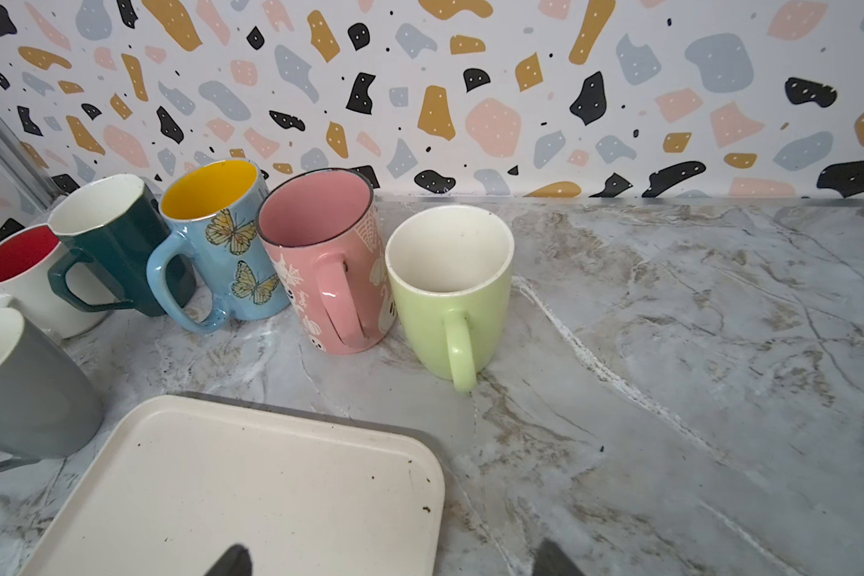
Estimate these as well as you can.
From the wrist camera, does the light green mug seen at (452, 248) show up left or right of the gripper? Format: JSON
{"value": "right"}
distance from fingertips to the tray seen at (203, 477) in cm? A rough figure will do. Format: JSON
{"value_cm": 26}
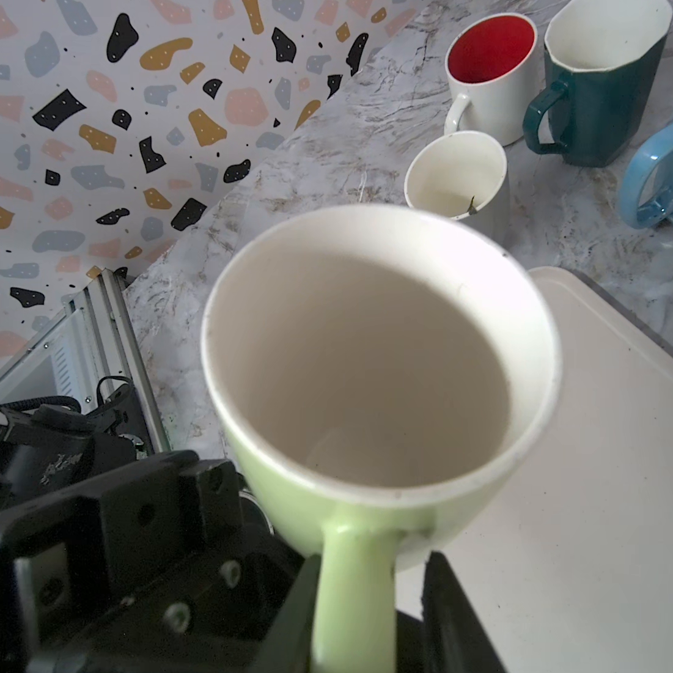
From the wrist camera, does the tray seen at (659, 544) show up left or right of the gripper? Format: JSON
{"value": "right"}
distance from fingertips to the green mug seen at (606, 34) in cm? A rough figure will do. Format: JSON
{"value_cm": 41}
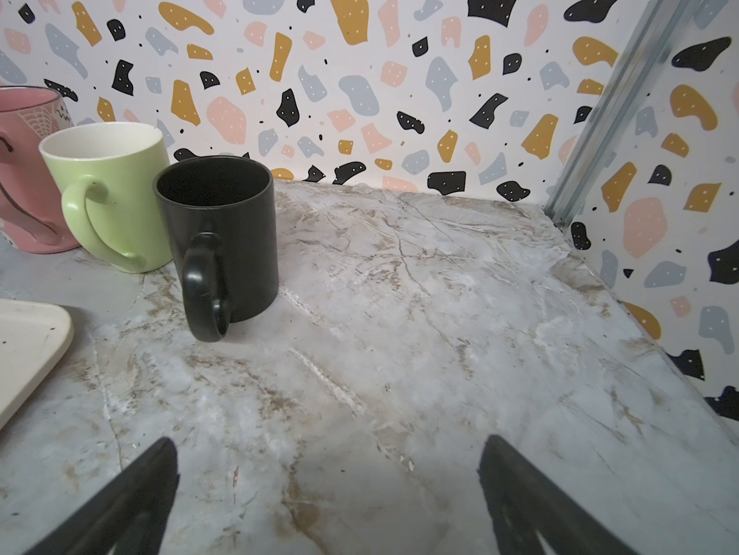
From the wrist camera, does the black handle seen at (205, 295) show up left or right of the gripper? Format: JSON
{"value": "left"}
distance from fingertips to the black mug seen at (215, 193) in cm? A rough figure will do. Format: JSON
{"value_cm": 22}
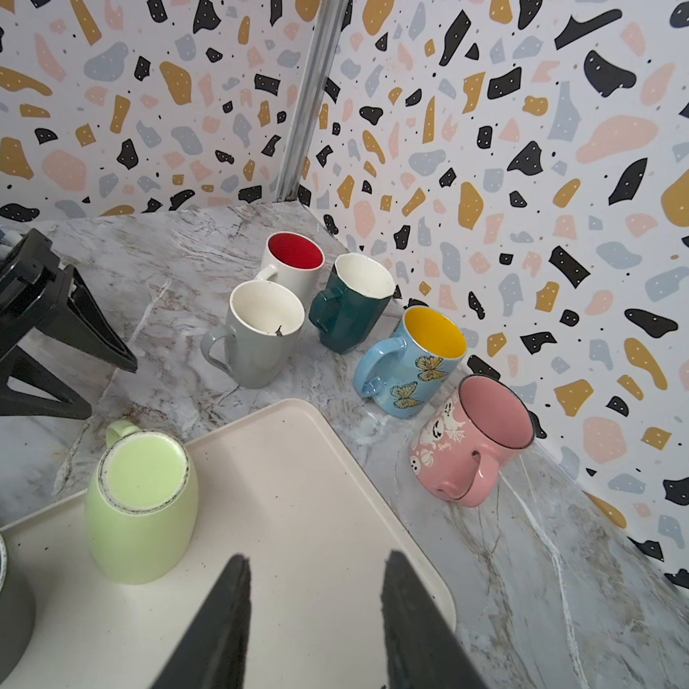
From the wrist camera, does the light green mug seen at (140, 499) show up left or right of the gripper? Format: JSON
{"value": "left"}
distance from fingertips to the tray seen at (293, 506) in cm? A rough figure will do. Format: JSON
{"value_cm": 31}
